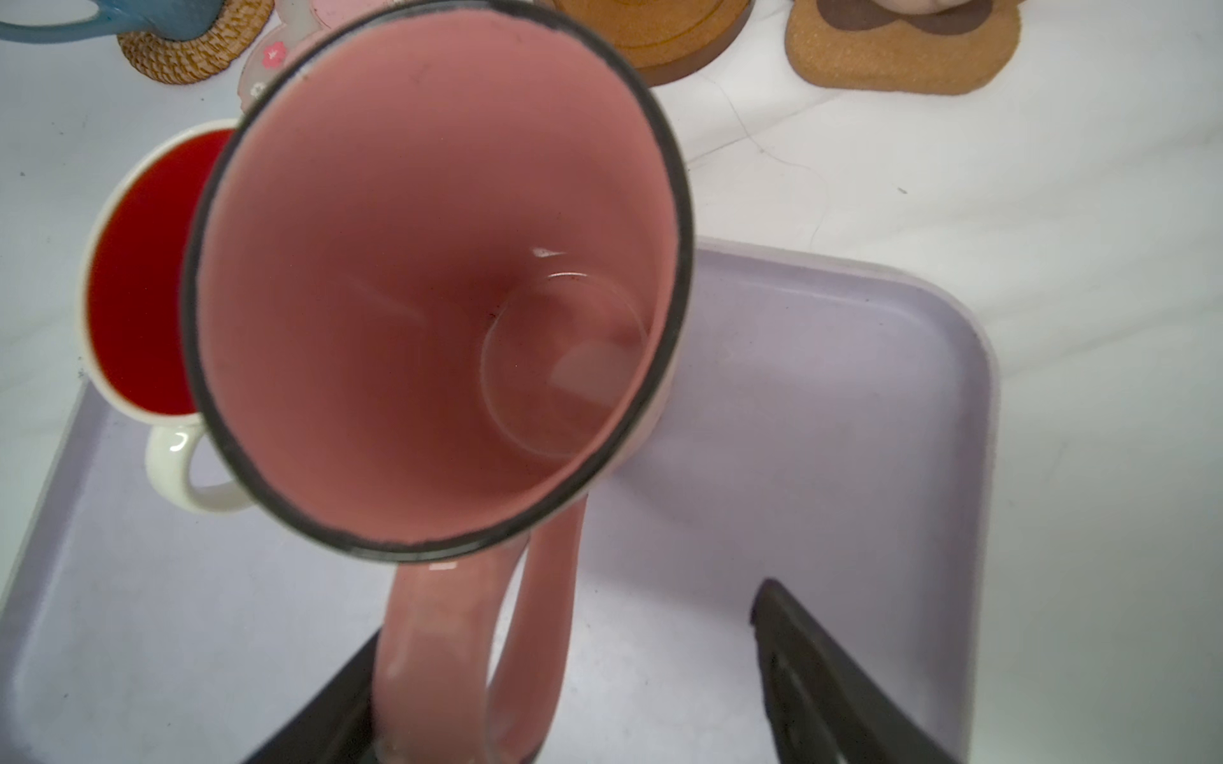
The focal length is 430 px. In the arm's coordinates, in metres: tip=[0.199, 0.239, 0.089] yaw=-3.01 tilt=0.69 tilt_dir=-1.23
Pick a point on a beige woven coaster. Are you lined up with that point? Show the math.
Beige woven coaster: at (172, 62)
Spot straight below the gripper: (623, 539)
Error right in the picture ≈ -0.256 m
Error up in the picture ≈ 0.242 m
Picture right, in the arm's axes = (cos(yaw), sin(yaw)) = (cos(-3.01), sin(-3.01)) = (-0.991, -0.131)
Picture up, in the arm's axes = (-sin(yaw), cos(yaw)) = (0.131, -0.991)
Move = error right × picture right + error up × picture up = -0.256 × (-0.991, -0.131) + 0.242 × (0.131, -0.991) = (0.285, -0.206) m
New position = tip + move = (0.199, 0.239) + (0.285, -0.206) = (0.484, 0.033) m
Distance to move = √(0.285² + (-0.206)²) = 0.352 m
Lined up (within 0.02 m)? 0.352 ≥ 0.02, so no
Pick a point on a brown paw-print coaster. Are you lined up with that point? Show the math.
Brown paw-print coaster: at (855, 46)
Spot straight below the gripper: (623, 539)
Error right in the picture ≈ 0.105 m
Error up in the picture ≈ 0.191 m
Picture right, in the arm's axes = (cos(yaw), sin(yaw)) = (cos(-3.01), sin(-3.01)) = (-0.991, -0.131)
Picture up, in the arm's axes = (-sin(yaw), cos(yaw)) = (0.131, -0.991)
Move = error right × picture right + error up × picture up = 0.105 × (-0.991, -0.131) + 0.191 × (0.131, -0.991) = (-0.079, -0.203) m
New position = tip + move = (0.199, 0.239) + (-0.079, -0.203) = (0.120, 0.036) m
Distance to move = √((-0.079)² + (-0.203)²) = 0.218 m
Lined up (within 0.02 m)? 0.218 ≥ 0.02, so no
